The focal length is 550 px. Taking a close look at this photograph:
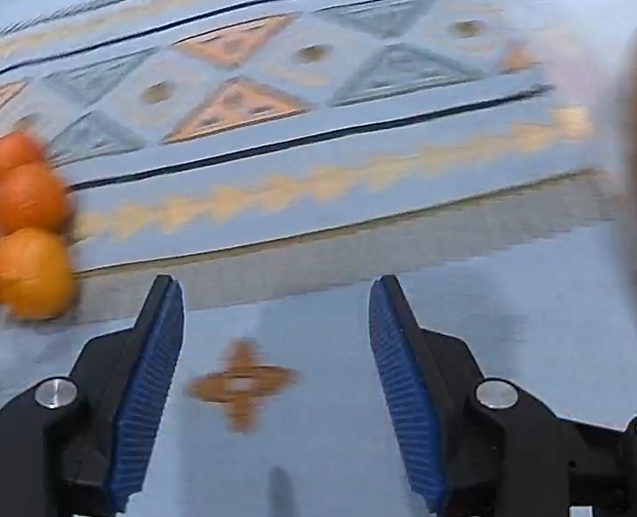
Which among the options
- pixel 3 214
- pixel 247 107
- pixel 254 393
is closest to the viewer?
pixel 254 393

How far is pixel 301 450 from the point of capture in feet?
0.69

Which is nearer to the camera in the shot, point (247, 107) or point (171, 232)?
point (171, 232)

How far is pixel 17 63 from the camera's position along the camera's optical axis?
1.186 ft

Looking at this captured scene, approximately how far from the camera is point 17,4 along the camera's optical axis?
433mm

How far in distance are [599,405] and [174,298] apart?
17.3 cm

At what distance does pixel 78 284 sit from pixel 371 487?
17.0 cm

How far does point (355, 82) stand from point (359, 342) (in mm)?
155

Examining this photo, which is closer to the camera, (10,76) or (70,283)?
(70,283)

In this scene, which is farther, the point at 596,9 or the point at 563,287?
the point at 596,9

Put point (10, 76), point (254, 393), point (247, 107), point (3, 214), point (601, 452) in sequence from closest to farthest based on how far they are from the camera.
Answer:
point (601, 452)
point (254, 393)
point (3, 214)
point (247, 107)
point (10, 76)

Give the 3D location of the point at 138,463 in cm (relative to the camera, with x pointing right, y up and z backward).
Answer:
(-2.7, -3.3, -7.9)

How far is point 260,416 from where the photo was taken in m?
0.22

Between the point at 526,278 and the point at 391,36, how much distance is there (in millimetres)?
176

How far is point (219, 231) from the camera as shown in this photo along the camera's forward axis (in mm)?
268

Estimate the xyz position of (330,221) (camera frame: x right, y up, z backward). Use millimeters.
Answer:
(6, 18, -262)

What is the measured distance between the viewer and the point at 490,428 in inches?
3.08

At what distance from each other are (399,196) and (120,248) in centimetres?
14.2

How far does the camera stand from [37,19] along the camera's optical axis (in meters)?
0.40

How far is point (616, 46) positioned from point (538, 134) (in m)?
0.12

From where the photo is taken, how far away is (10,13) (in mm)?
420

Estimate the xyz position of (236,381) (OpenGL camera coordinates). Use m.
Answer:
(-0.033, -0.053, -0.227)

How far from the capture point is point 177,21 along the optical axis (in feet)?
1.17
